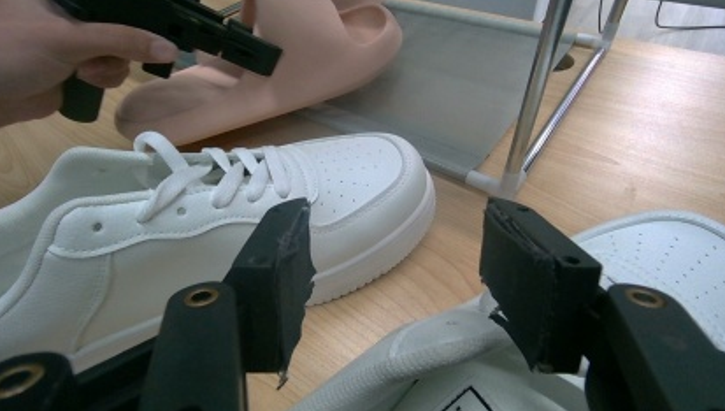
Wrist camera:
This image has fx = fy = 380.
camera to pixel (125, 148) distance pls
35.3 centimeters.

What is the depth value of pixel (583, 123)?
32.2 centimeters.

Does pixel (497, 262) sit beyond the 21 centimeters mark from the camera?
Nope.

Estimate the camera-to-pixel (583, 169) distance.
28.6 centimeters.

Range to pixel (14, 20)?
21.9 centimeters.

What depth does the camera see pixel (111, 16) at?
22.5 centimeters.

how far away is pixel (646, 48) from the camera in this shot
39.3 centimeters.

